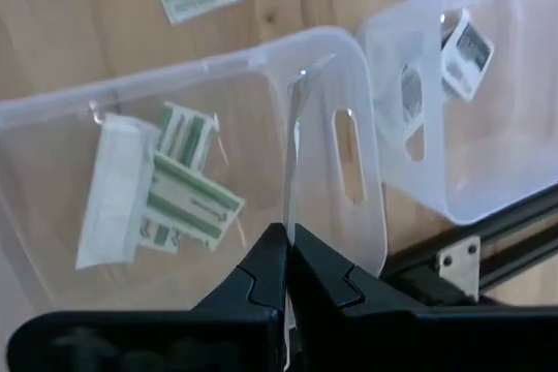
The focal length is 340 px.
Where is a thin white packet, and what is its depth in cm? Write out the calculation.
Position in the image: (123, 171)
Opposite edges: (105, 262), (133, 118)
Span in pixels = sqrt((133 - 105)^2 + (262 - 118)^2) = 147 px
Actual span ≈ 8.8 cm
Distance from the camera = focal length * actual span / span in pixels = 340 * 8.8 / 147 = 20.4 cm
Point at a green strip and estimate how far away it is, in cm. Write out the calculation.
Position in the image: (157, 203)
Opposite edges: (147, 198), (219, 236)
Span in pixels = sqrt((219 - 147)^2 + (236 - 198)^2) = 81 px
Actual span ≈ 5.2 cm
Distance from the camera = focal length * actual span / span in pixels = 340 * 5.2 / 81 = 21.8 cm
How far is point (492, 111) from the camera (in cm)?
30.2
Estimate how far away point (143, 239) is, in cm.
20.6
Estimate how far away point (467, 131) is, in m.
0.296
